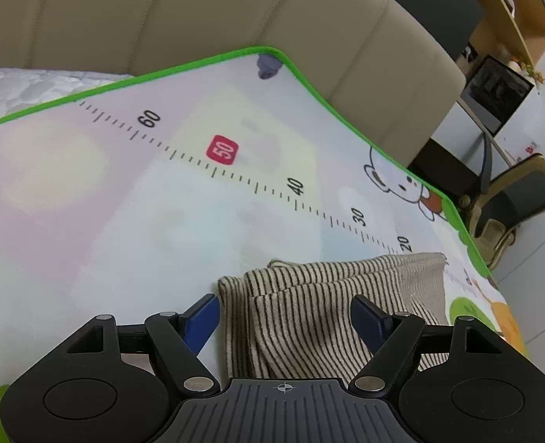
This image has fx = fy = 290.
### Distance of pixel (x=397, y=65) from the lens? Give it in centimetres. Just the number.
49.9

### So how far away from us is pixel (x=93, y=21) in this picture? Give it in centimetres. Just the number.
29.4

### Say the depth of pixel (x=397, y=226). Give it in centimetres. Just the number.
43.9

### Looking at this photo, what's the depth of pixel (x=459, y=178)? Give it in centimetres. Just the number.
89.2

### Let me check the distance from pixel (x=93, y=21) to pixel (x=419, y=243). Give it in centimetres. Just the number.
62.7

